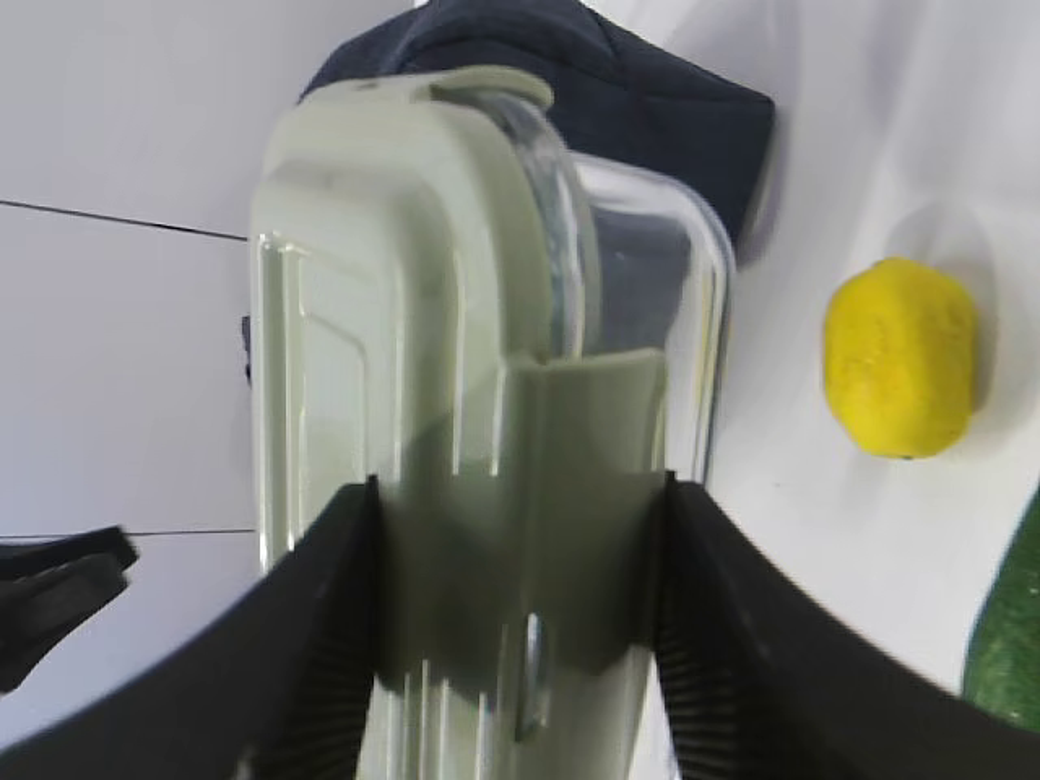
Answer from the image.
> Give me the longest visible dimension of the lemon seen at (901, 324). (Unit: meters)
0.069 meters.
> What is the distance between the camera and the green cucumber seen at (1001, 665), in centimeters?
22.5 centimeters.
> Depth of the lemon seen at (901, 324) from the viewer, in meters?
0.264 meters.
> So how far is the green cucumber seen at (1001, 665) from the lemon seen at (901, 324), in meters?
0.106 meters.
